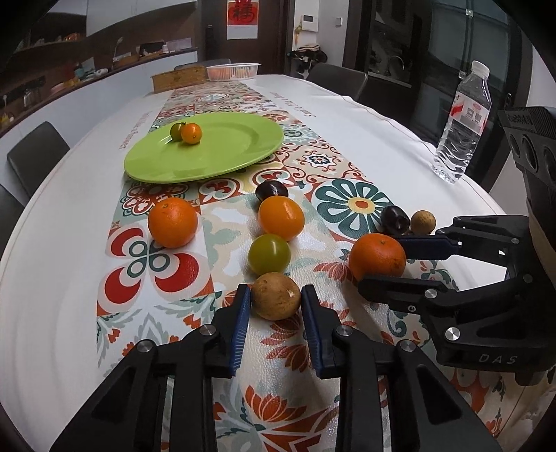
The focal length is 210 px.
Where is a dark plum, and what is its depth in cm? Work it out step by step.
Location: (271, 190)
Endpoints: (255, 192), (286, 187)
Span in the image = √((286 − 255)² + (192 − 187)²) = 31 px
Actual span ≈ 2.7 cm
Depth = focal length × actual span ÷ span in the image = 210 × 2.7 ÷ 31 = 18.3 cm
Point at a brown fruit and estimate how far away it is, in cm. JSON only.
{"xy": [276, 296], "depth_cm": 10.7}
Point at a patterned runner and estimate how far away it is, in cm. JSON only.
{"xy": [351, 209], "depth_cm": 19.1}
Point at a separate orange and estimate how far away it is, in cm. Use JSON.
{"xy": [172, 223], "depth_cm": 13.5}
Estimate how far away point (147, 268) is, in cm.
14.0
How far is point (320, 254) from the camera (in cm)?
15.5
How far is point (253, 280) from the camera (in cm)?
13.9
